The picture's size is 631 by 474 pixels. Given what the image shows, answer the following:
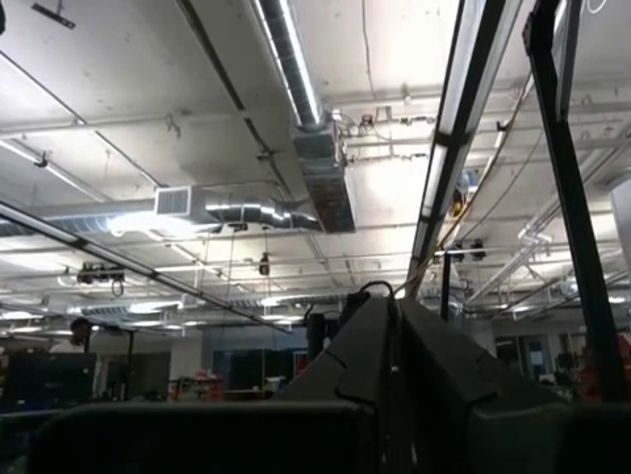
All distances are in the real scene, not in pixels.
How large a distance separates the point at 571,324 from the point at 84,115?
410.5 cm

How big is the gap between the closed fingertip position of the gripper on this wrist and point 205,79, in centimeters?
227.2

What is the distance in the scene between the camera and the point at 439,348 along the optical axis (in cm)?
7.3

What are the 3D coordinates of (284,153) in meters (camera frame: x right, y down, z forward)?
(-0.186, -0.518, 2.686)

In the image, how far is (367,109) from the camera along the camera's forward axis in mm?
2265

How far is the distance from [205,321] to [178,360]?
0.425m

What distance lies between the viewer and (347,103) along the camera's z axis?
223.7 centimetres

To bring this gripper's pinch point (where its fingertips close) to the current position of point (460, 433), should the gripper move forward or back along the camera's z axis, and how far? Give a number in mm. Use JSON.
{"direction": "back", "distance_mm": 50}

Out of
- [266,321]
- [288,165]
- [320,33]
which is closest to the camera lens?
[320,33]

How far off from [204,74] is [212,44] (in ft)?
0.634

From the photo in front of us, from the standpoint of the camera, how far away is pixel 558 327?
12.249 feet

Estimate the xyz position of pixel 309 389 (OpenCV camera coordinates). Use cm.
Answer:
(-0.1, 2.2, 6.1)

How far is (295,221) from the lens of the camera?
257.2 centimetres

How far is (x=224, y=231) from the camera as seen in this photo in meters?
3.027

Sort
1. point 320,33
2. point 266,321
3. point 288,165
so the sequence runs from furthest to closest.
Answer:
point 266,321 → point 288,165 → point 320,33

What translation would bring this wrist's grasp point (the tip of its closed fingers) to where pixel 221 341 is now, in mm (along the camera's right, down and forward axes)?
(-906, 979, 4030)

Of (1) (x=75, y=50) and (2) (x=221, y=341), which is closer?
(1) (x=75, y=50)

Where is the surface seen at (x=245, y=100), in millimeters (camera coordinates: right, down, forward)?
(-364, -715, 2286)

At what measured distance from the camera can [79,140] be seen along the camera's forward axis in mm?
2590

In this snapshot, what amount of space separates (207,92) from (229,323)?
8.249 ft

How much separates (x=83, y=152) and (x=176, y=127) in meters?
0.669

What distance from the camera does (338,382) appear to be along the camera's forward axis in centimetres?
6.3

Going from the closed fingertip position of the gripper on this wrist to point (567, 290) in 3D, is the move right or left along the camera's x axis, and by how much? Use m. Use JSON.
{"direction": "right", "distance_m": 2.340}

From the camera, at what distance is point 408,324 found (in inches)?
3.40

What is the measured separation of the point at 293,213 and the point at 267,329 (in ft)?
6.240

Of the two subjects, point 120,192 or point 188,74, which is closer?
point 188,74

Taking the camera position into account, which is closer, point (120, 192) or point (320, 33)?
point (320, 33)
